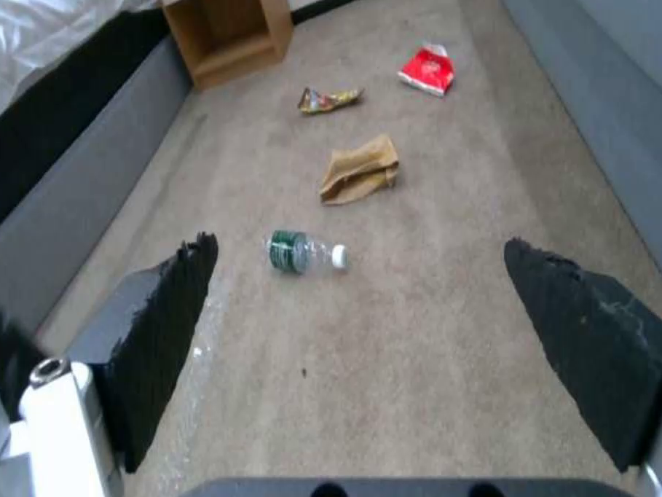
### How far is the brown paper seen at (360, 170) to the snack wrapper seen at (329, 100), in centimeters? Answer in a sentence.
A string stretched from the brown paper seen at (360, 170) to the snack wrapper seen at (329, 100) would measure 39.4 cm.

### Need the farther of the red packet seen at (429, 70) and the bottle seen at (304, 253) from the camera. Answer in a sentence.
Of the red packet seen at (429, 70) and the bottle seen at (304, 253), the one with the larger depth is the red packet.

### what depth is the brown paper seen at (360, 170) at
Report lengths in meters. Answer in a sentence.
Looking through the camera, the brown paper seen at (360, 170) is about 0.753 m away.

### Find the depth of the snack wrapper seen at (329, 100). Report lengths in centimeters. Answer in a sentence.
The camera is separated from the snack wrapper seen at (329, 100) by 107.6 cm.

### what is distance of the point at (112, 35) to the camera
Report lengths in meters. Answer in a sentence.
The estimated depth of the point at (112, 35) from the camera is 1.238 m.

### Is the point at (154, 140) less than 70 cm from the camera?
No.

